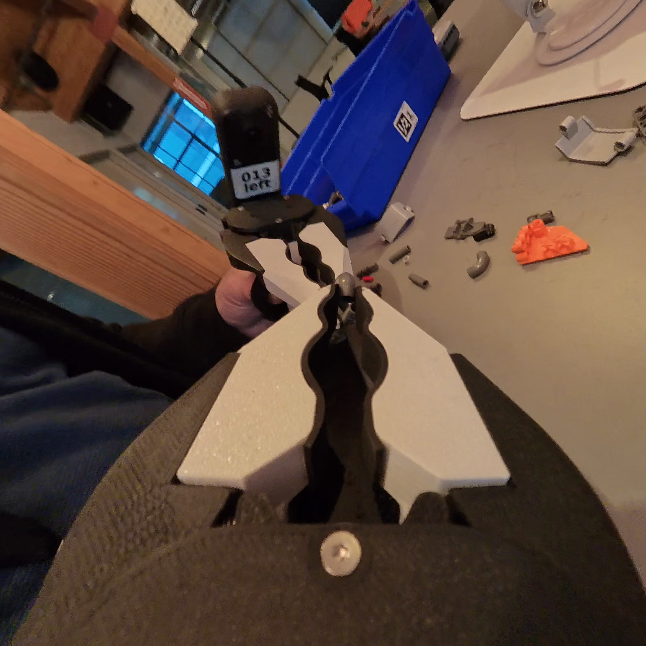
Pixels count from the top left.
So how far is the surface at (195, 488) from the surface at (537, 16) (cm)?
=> 48.8 cm
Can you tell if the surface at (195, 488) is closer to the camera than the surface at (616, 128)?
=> yes
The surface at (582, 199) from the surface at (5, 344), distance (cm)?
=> 41.8 cm
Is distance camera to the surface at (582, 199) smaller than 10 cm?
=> no
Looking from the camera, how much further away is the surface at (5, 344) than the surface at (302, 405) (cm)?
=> 19.3 cm
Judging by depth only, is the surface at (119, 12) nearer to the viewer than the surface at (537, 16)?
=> no
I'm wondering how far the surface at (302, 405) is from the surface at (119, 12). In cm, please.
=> 571.4 cm
